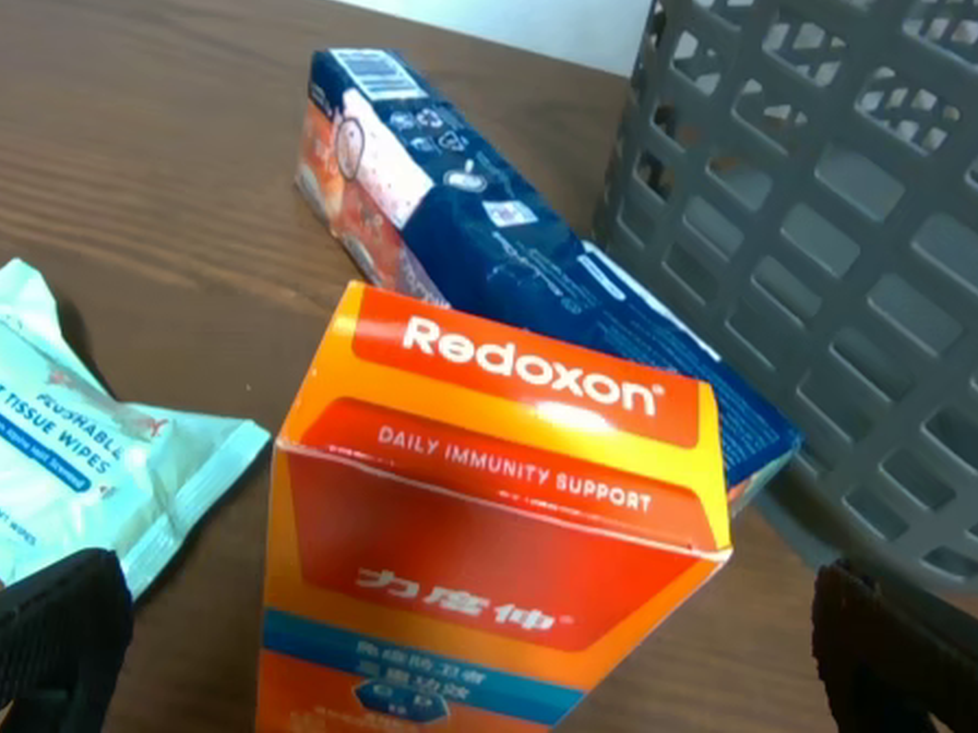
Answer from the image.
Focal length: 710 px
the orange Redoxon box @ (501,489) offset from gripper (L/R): 0.5 cm to the right.
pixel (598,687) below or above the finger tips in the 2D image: Below.
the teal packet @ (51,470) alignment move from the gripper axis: 11.7 cm to the left, 4.8 cm down.
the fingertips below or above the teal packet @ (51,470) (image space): Below.
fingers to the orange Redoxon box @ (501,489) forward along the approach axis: 1.1 cm.
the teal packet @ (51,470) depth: 19.8 cm.
